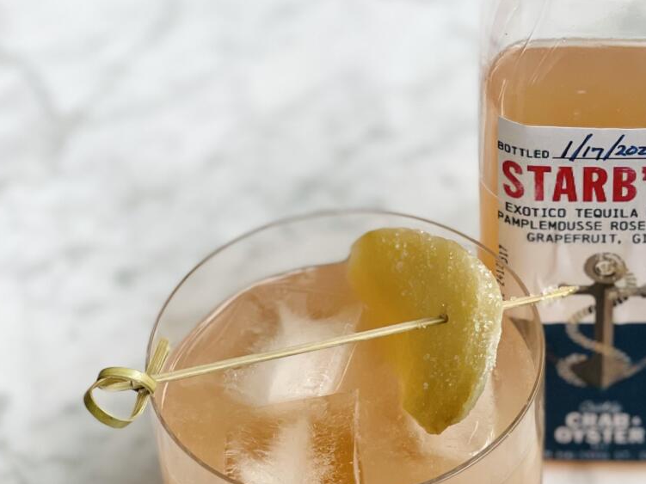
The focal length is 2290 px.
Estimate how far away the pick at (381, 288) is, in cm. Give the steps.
Edge pixels: (86, 405), (569, 288)
Physical size ≈ 11.1 cm
Apparent size = √((569 − 86)² + (405 − 288)²) = 497 px
Depth = focal length × physical size / apparent size = 2290 × 11.1 / 497 = 51.1 cm
